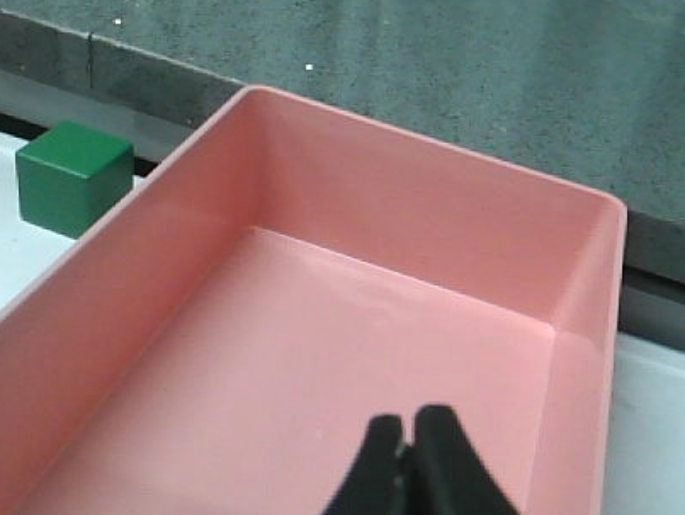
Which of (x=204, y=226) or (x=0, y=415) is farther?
(x=204, y=226)

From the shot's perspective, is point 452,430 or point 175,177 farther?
point 175,177

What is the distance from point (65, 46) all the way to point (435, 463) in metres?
0.515

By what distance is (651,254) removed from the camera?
501mm

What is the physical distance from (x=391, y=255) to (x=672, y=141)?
21.8 cm

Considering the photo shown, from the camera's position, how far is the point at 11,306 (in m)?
0.335

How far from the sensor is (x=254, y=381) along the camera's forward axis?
0.454 meters

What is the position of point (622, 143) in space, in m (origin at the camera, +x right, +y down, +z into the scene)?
(0.192, -0.078, 0.560)

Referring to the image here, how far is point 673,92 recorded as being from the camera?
0.647 m

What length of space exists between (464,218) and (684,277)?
5.51 inches

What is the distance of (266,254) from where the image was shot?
54.2cm

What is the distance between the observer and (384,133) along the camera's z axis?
497 mm

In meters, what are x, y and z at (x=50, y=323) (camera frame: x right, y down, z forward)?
(-0.121, 0.027, 0.361)

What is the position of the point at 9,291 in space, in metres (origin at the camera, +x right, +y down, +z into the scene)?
(-0.184, 0.019, 0.485)

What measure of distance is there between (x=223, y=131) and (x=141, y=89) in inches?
3.92

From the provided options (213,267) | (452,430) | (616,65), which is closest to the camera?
(452,430)

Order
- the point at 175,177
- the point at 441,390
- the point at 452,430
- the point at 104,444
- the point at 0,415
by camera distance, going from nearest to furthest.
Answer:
the point at 452,430, the point at 0,415, the point at 104,444, the point at 175,177, the point at 441,390

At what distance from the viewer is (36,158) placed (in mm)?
508

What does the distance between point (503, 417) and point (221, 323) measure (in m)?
0.168

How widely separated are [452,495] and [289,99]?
0.435 meters

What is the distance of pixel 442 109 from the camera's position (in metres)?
0.553

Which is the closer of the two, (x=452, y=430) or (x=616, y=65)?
(x=452, y=430)

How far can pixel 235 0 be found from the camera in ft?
2.060
